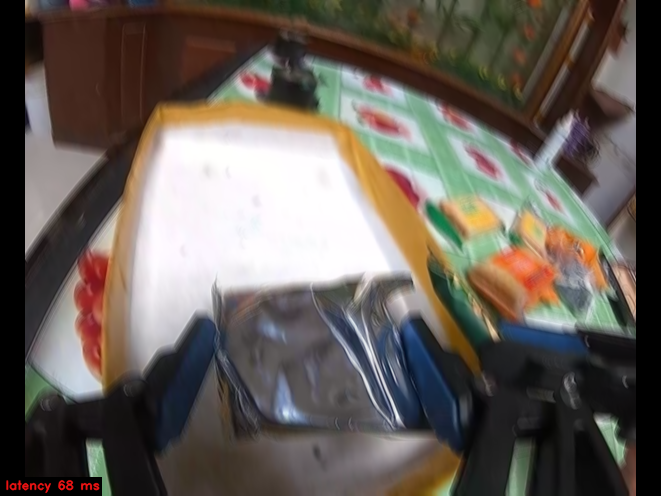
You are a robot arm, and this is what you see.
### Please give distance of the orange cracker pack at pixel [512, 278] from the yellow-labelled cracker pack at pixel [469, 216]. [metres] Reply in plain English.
Straight line: 0.089 metres.

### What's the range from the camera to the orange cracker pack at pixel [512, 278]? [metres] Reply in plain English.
Maybe 0.247 metres.

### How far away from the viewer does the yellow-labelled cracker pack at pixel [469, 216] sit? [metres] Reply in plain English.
About 0.311 metres.

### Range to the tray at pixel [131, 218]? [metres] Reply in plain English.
It's roughly 0.160 metres from the lens.

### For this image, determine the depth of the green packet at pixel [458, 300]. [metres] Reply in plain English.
About 0.123 metres.

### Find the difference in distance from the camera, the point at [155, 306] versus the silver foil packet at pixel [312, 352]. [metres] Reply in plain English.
Roughly 0.050 metres farther from the camera.

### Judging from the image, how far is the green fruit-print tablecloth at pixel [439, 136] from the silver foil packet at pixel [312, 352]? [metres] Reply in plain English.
About 0.503 metres apart.

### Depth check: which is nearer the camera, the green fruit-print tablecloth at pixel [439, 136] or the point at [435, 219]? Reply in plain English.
The nearer one is the point at [435, 219].

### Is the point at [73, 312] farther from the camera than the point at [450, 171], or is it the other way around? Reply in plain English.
The point at [450, 171] is more distant.

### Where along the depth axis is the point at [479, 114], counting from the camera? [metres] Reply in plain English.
Its depth is about 1.311 metres.

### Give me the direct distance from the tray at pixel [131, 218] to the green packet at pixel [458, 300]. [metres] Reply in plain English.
Around 0.179 metres.

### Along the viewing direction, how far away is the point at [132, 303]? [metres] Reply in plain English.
0.147 metres.

